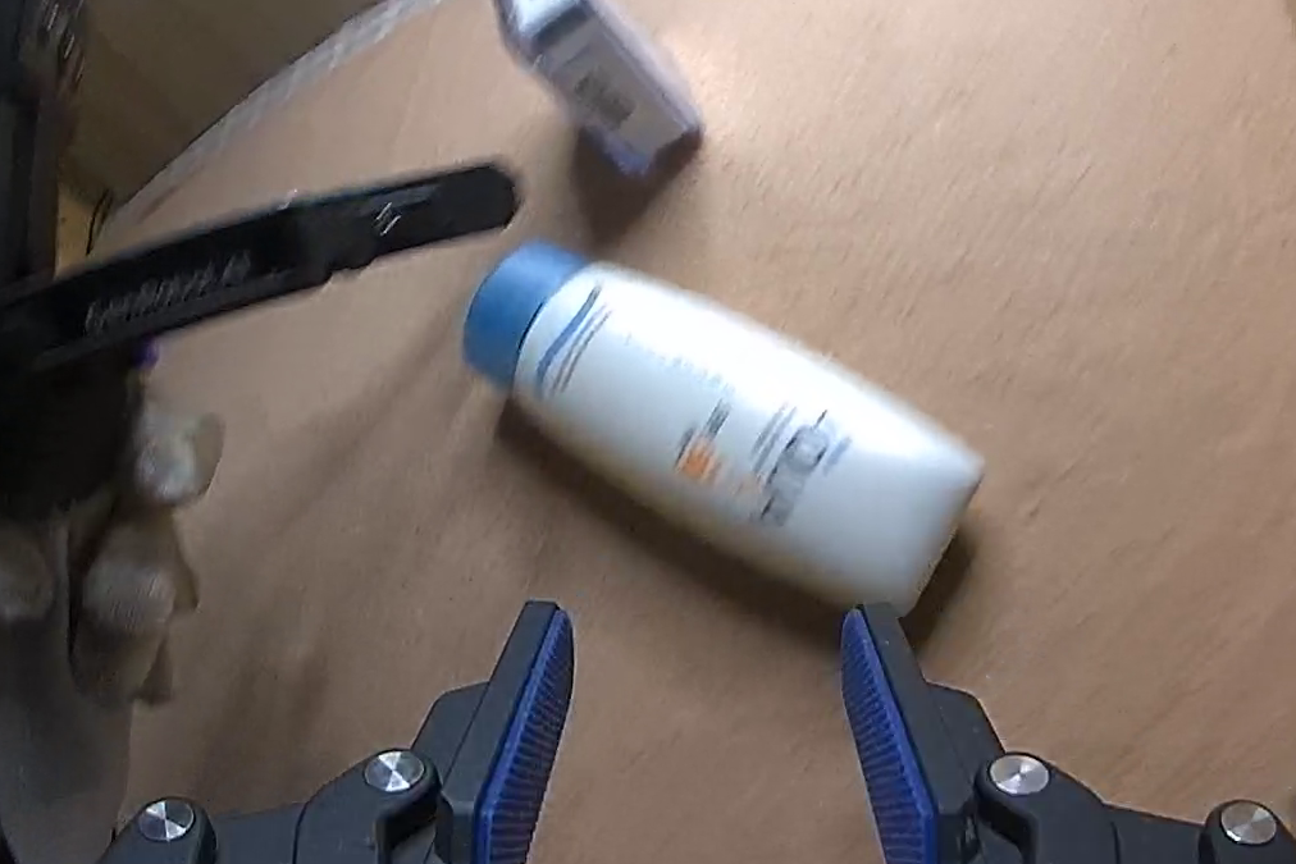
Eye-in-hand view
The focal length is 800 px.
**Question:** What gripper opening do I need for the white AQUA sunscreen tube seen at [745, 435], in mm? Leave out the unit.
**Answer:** 45

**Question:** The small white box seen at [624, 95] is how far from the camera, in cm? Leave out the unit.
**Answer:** 21.5

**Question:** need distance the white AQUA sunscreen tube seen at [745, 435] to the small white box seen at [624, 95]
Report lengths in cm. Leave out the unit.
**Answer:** 11.6

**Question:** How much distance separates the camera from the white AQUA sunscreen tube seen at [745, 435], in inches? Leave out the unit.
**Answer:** 6.2

